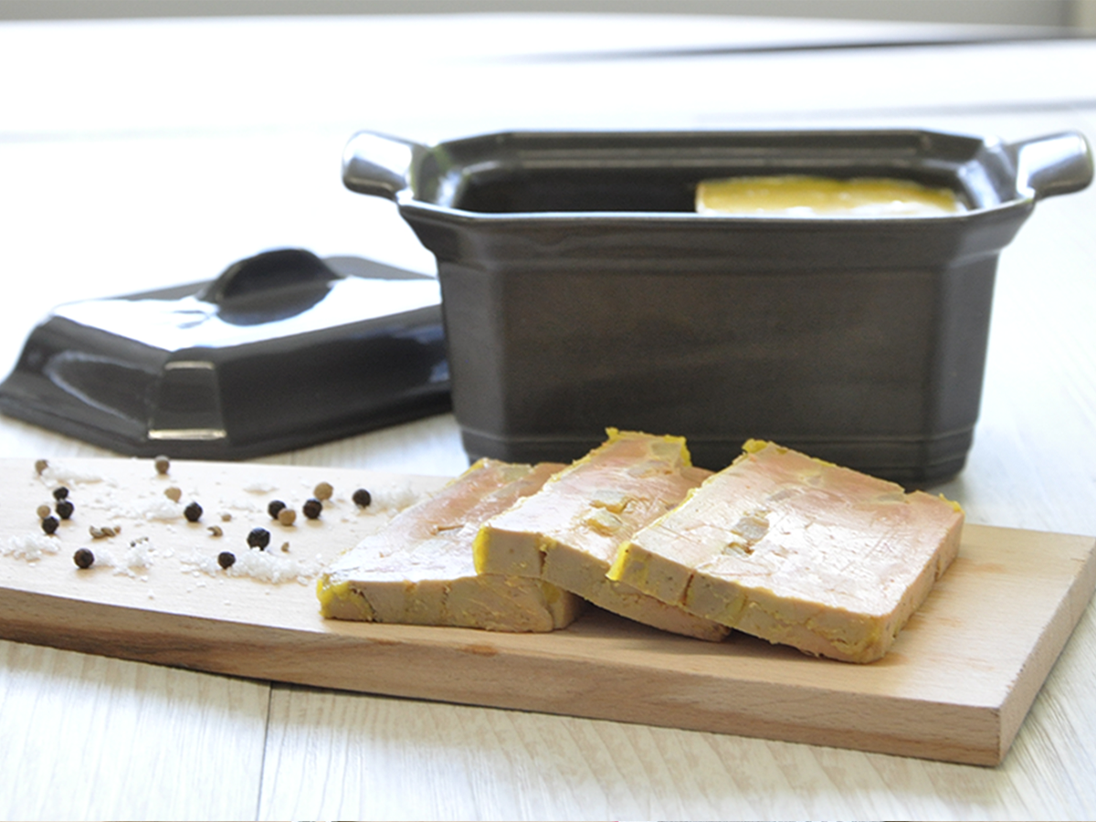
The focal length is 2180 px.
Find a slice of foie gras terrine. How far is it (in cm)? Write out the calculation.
Position in the image: (796, 552)
Edge pixels: (623, 548), (952, 558)
Size in pixels = sqrt((952 - 623)**2 + (558 - 548)**2) = 329 px
Actual size ~ 7.1 cm
Depth = focal length * actual size / size in pixels = 2180 * 7.1 / 329 = 47.0 cm
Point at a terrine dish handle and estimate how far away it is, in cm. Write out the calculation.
Position in the image: (377, 164)
Edge pixels: (343, 163), (410, 164)
Size in pixels = sqrt((410 - 343)**2 + (164 - 163)**2) = 67 px
Actual size ~ 1.7 cm
Depth = focal length * actual size / size in pixels = 2180 * 1.7 / 67 = 55.3 cm
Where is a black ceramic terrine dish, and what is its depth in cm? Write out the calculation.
Position in the image: (716, 289)
Edge pixels: (343, 180), (990, 300)
Size in pixels = sqrt((990 - 343)**2 + (300 - 180)**2) = 658 px
Actual size ~ 16.2 cm
Depth = focal length * actual size / size in pixels = 2180 * 16.2 / 658 = 53.7 cm
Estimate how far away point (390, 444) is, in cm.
61.1
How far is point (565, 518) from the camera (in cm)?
47.4
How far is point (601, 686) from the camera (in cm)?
46.0
